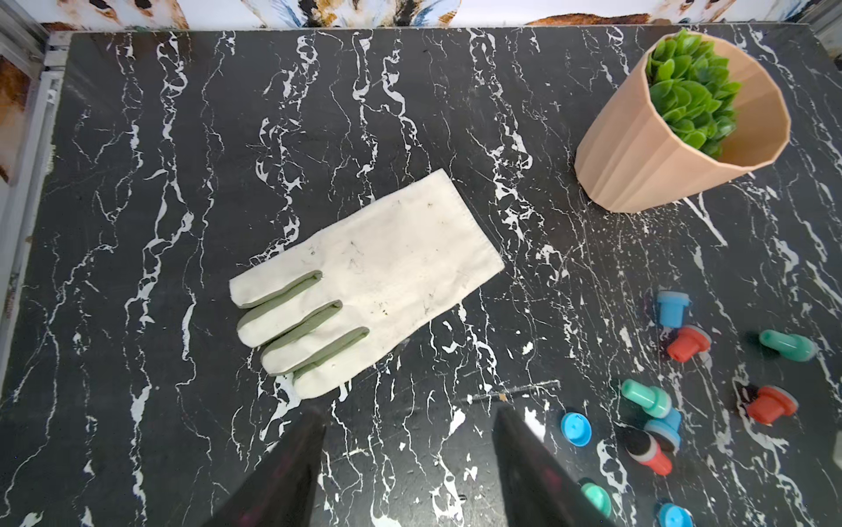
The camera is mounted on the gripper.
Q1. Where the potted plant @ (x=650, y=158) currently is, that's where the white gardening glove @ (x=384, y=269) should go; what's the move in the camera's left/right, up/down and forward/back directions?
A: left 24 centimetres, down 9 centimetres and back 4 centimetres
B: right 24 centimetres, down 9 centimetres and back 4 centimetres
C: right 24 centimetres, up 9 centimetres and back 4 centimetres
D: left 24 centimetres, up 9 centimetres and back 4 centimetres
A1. C

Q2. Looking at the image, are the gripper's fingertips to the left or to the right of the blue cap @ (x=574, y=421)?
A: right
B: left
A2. B

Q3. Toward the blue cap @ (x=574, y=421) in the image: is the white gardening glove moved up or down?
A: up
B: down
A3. B

